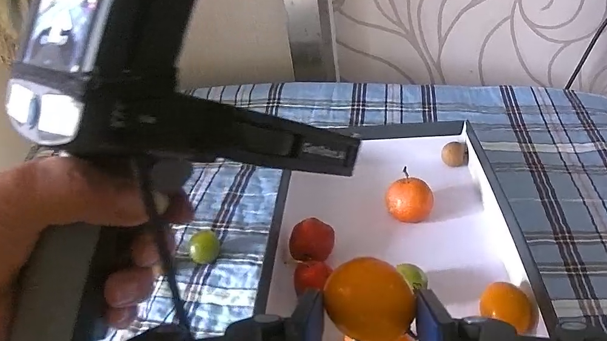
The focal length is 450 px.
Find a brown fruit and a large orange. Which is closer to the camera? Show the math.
Brown fruit: at (455, 152), depth ≈ 42.5 cm
Large orange: at (367, 297), depth ≈ 13.1 cm
Depths: 13.1 < 42.5
Answer: large orange
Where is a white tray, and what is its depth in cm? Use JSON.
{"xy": [466, 248], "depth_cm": 34.1}
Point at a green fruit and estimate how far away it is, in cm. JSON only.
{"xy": [202, 245], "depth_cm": 34.1}
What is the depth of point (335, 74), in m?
0.694
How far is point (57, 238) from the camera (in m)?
0.139
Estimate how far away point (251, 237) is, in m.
0.372
